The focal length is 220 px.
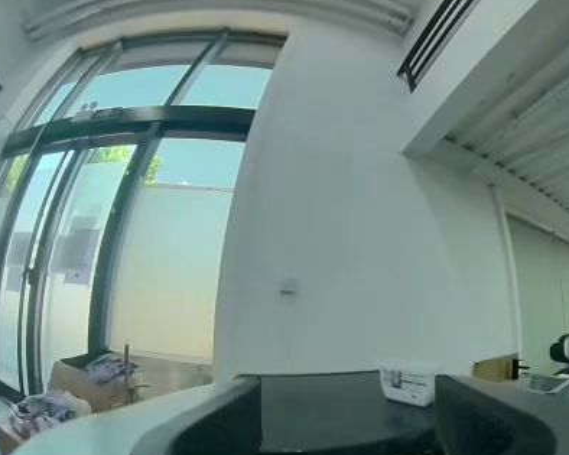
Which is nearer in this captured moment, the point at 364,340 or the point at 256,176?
the point at 364,340

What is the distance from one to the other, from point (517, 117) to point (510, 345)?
1.974 meters

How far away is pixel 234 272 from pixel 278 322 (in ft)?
1.170

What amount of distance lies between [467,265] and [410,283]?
587mm

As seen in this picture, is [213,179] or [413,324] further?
[213,179]

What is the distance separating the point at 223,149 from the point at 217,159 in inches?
4.68

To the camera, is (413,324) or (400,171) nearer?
(413,324)

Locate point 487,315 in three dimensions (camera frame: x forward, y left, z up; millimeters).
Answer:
(1093, -1518, -637)

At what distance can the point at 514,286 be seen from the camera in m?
1.149

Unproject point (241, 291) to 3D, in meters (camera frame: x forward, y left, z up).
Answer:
(1.167, 0.236, -0.331)

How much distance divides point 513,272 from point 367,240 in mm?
1480

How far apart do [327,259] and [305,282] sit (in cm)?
18.7

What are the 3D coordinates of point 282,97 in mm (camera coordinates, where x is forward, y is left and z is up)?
(1759, 63, 1064)

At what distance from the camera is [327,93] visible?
1.822 m

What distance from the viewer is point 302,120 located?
65.32 inches

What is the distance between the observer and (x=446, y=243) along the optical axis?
1.314 metres

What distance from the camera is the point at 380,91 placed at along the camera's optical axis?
1.922m

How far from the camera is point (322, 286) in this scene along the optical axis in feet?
3.872

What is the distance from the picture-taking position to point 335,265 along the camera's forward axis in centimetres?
122.9

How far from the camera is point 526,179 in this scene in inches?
60.78

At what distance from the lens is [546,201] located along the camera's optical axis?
1543 millimetres
